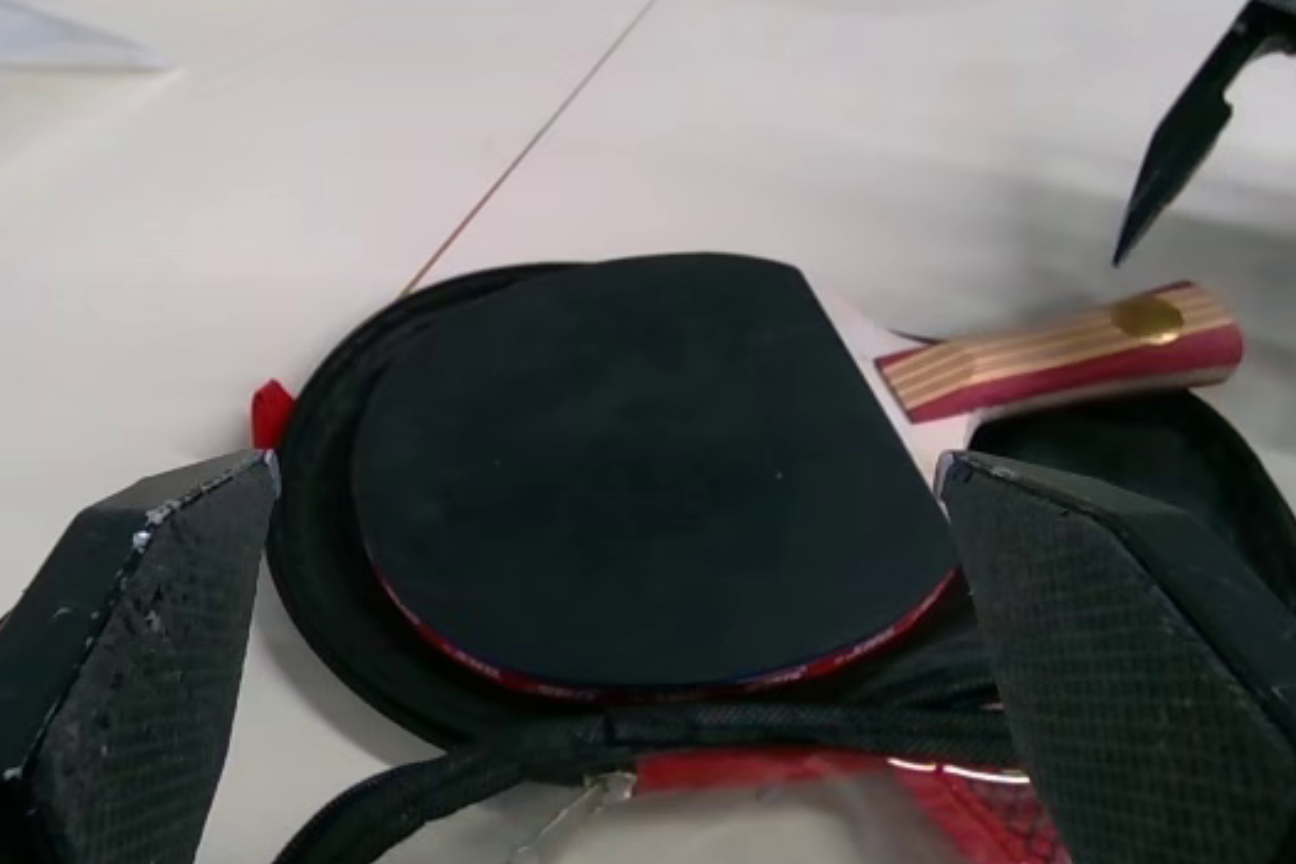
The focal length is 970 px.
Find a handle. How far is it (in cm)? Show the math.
Pixel: (1173, 334)
Opposite edges: (895, 393), (1234, 325)
Size in pixels = √((1234 - 895)² + (393 - 325)²) = 346 px
Physical size ≈ 9.4 cm
Depth = focal length · physical size / size in pixels = 970 · 9.4 / 346 = 26.4 cm
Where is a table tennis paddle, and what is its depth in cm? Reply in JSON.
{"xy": [635, 480], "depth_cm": 25.9}
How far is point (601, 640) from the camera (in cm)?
22.3
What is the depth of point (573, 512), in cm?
25.2
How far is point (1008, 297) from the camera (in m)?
0.322
